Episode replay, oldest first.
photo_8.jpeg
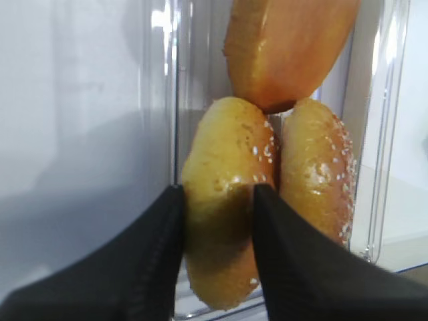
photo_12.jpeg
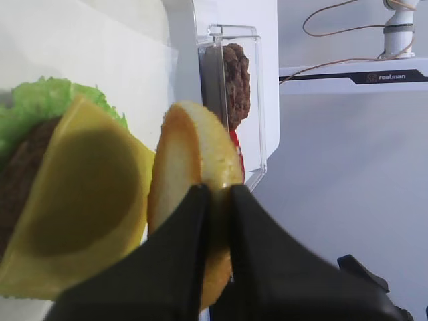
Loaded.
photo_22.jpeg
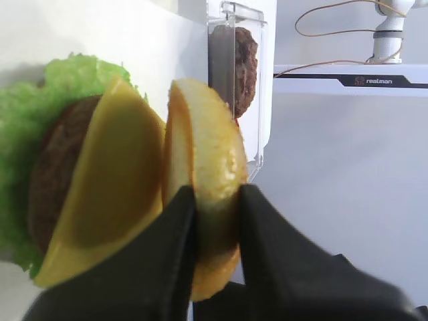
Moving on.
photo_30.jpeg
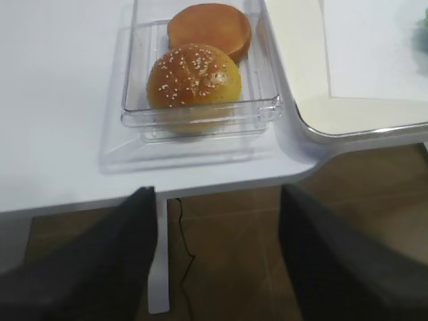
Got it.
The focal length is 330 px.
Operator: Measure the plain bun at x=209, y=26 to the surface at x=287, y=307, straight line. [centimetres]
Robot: 88.0 cm
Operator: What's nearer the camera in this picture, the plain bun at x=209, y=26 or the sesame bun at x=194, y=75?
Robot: the sesame bun
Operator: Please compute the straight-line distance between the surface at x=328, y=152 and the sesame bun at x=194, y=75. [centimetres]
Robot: 13.9 cm
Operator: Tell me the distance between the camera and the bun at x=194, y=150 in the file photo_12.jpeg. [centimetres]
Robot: 12.6 cm
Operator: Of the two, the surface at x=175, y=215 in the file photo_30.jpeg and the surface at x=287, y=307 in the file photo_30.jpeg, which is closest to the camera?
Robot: the surface at x=287, y=307 in the file photo_30.jpeg
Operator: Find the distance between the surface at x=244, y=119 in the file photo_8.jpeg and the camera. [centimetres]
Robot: 13.7 cm
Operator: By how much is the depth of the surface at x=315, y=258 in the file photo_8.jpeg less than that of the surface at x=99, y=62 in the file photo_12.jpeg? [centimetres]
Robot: 15.7 cm
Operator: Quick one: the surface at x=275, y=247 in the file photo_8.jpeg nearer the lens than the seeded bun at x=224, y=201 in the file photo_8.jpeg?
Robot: yes
